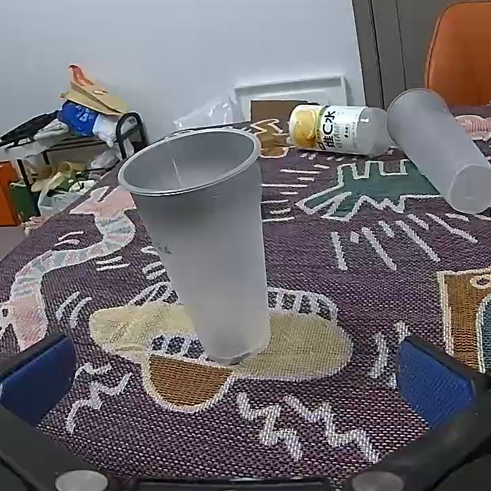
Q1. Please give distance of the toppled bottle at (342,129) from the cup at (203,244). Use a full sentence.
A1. The 3D distance between the toppled bottle and the cup comes to 0.361 metres.

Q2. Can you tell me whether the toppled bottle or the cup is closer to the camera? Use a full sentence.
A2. Between the toppled bottle and the cup, the one more in the foreground is the cup.

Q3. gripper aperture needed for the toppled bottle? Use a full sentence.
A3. The true width of the toppled bottle is 0.059 metres.

